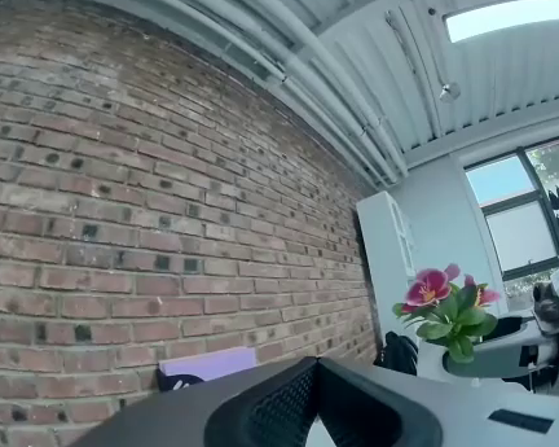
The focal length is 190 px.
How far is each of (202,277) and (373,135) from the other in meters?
1.929

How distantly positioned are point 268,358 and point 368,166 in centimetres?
211.1

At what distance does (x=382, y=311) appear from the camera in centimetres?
111.2

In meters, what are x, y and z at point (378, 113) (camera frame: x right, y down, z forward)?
(0.975, -1.207, 1.806)

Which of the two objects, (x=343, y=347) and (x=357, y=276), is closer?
(x=343, y=347)

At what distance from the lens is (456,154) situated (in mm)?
1896

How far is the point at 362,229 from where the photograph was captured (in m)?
1.394

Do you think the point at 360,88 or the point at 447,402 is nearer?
the point at 447,402

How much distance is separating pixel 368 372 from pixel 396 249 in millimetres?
1320

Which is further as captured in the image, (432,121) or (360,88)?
(432,121)

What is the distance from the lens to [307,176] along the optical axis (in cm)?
121.8

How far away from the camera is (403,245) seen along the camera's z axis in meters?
1.209

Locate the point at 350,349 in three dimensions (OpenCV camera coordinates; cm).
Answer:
(37.3, 69.6, 88.7)

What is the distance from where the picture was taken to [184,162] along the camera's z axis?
0.669 metres

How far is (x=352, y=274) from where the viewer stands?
1199mm

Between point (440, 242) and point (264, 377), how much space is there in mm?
2503

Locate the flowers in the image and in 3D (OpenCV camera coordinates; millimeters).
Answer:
[448,307], at (158, 76, 129)

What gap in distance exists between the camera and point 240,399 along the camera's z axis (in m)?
0.057
